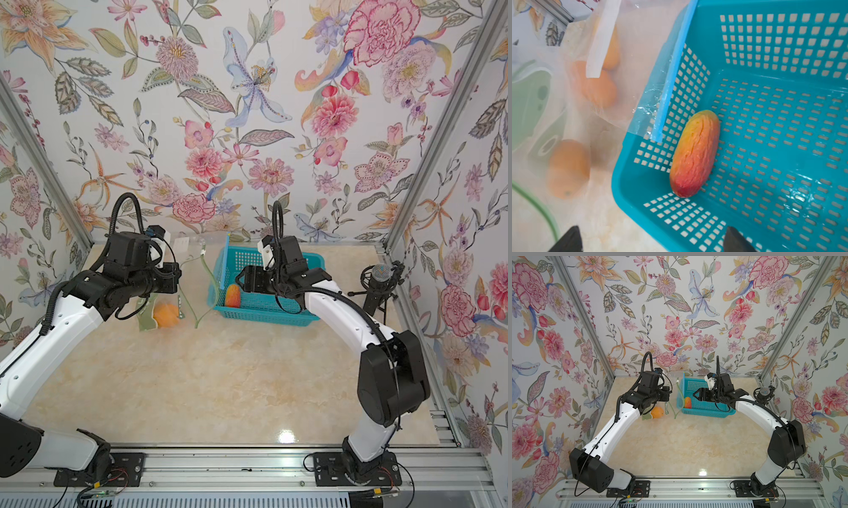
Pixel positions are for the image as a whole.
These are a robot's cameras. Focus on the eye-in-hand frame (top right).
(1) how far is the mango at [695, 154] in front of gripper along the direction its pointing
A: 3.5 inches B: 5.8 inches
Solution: B: 5.8 inches
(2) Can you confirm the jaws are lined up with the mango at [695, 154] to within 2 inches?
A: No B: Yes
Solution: A: No
